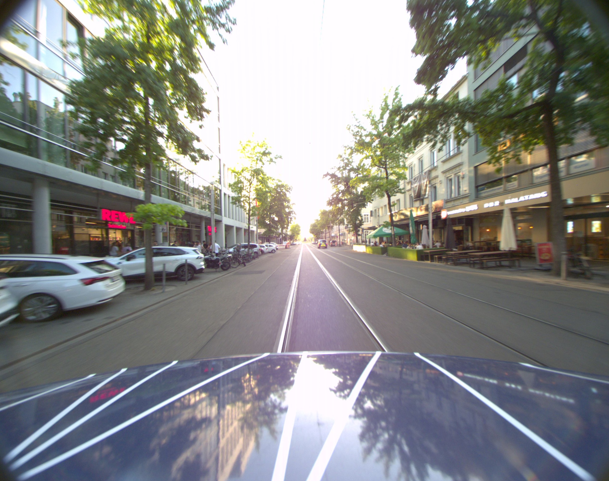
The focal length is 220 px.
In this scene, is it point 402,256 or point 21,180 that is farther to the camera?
point 402,256

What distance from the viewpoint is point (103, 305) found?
5.44 meters

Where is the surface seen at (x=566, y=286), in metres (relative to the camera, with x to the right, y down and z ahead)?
(8.57, 1.49, 7.00)

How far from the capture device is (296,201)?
5659 centimetres

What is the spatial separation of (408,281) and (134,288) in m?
10.9

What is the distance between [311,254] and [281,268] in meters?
14.3

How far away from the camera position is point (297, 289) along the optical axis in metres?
7.57

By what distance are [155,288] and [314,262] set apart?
1072 centimetres

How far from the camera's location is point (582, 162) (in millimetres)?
10546

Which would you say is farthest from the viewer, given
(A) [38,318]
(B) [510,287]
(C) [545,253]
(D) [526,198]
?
(D) [526,198]

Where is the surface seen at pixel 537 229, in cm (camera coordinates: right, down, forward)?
(1343, -65, 1243)

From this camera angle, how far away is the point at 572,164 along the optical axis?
10914mm

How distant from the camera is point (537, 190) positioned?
10.1m

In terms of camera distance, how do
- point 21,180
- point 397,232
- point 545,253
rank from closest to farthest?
point 21,180 < point 545,253 < point 397,232

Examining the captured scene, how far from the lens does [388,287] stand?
24.9 ft

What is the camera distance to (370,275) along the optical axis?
1014 cm

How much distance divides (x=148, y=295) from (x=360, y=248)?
27677 mm

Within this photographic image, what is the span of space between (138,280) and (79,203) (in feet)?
22.4

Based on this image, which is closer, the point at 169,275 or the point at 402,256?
the point at 169,275

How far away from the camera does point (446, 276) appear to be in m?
9.56

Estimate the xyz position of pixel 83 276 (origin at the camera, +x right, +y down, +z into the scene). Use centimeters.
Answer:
(-529, 86, 521)

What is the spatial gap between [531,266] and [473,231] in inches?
281

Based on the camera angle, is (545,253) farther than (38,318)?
Yes
